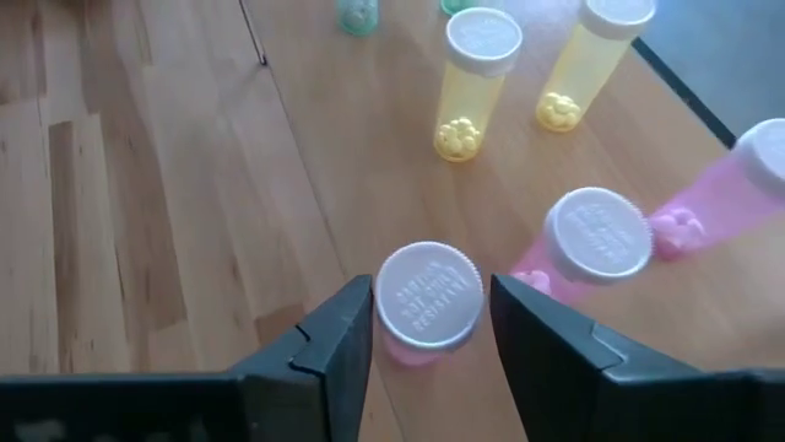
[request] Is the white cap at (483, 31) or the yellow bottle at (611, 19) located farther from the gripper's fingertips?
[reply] yellow bottle
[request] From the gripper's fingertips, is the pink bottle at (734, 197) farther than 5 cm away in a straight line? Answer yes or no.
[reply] Yes.
